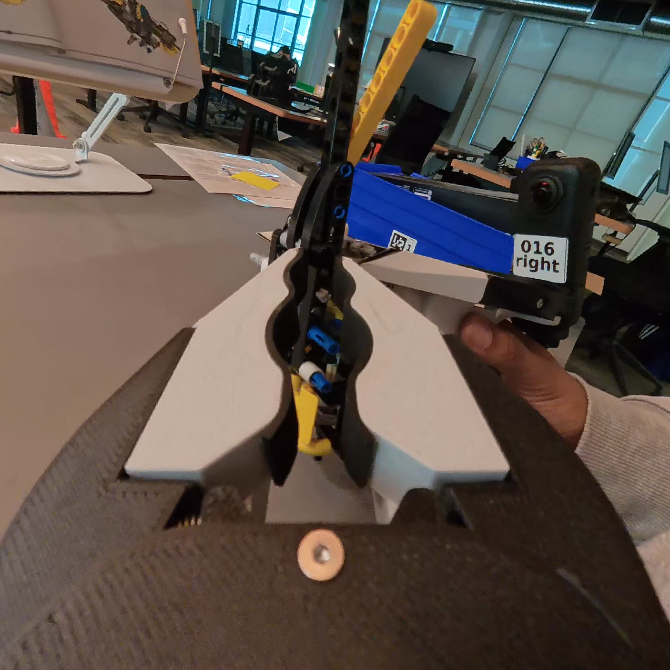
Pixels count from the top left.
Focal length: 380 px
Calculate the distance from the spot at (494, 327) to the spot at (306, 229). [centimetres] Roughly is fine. Approximately 12cm.
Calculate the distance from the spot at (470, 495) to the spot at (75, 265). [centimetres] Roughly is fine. Approximately 36cm.
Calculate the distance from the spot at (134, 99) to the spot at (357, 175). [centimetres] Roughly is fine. Approximately 521cm.
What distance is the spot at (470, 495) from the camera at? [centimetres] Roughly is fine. Looks like 7cm.
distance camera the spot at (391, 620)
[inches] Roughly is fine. Close to 2in.
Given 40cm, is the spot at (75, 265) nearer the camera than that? yes
